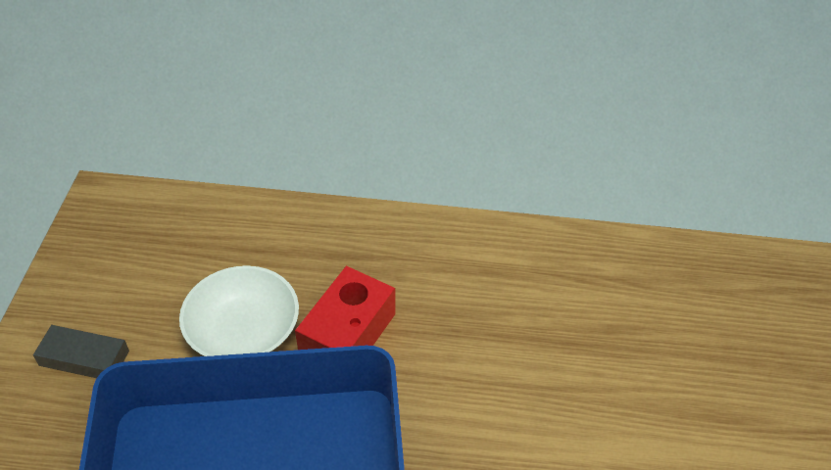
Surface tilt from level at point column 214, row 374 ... 90 deg
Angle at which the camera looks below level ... 49 deg
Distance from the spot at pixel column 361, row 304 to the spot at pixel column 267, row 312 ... 86 mm
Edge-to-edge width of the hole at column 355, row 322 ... 8 mm
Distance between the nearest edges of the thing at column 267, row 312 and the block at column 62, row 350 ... 44 mm
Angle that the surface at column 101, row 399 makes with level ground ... 90 deg
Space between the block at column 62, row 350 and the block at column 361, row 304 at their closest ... 135 mm
